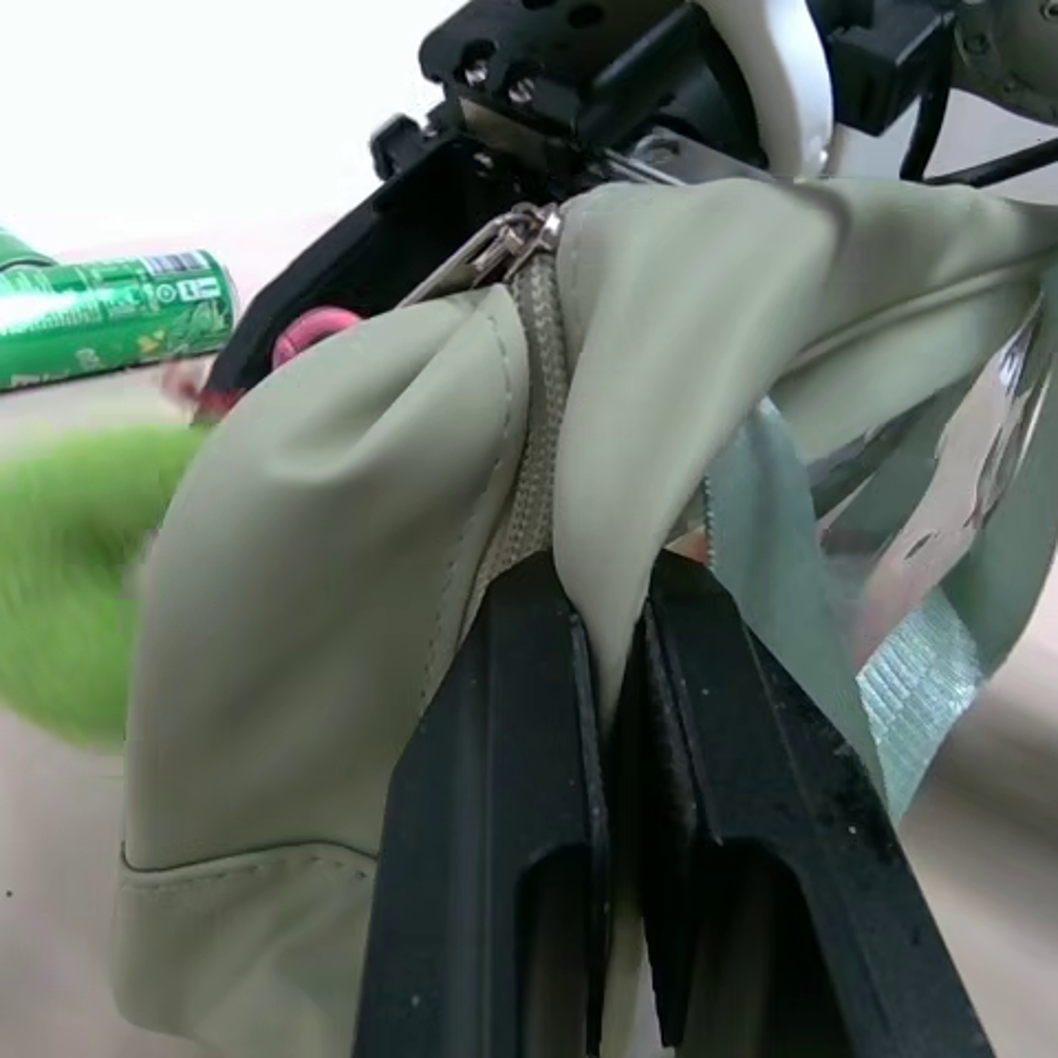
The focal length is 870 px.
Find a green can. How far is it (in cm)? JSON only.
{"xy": [34, 325], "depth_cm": 40.7}
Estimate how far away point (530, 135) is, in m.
0.145
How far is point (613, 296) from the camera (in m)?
0.093
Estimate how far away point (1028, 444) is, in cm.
19.3
